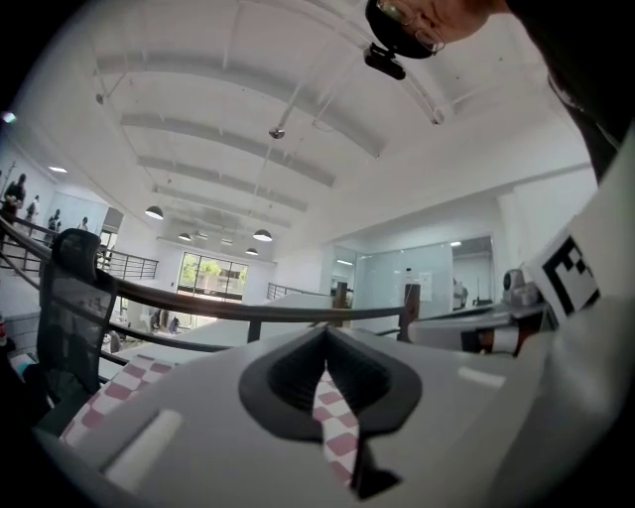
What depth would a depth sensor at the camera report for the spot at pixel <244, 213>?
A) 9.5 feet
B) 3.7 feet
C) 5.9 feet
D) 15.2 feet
D)

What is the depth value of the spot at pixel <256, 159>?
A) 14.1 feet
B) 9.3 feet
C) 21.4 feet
B)

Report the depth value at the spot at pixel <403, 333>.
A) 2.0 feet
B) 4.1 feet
B)

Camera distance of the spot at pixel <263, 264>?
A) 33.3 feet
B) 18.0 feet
B)

